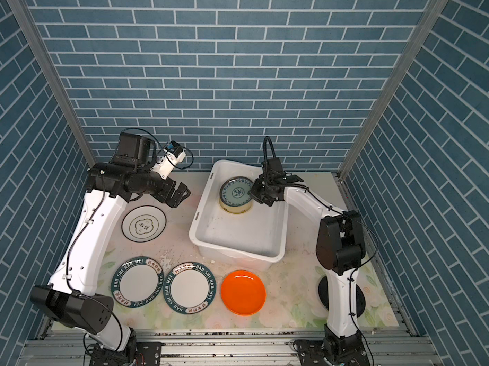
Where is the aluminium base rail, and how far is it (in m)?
(193, 362), 0.742 m
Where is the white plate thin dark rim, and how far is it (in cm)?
(145, 223), 104.8 cm
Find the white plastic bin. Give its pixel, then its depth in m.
(250, 241), 1.004 m
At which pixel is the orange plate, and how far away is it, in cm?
(243, 291), 87.0 cm
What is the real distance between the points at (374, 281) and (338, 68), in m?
0.763
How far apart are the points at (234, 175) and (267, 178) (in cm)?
31.8
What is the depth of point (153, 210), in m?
1.076
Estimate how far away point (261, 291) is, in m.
0.869
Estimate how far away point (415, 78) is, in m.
0.835
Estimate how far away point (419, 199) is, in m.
0.812
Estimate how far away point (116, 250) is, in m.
0.973
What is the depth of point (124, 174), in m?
0.473
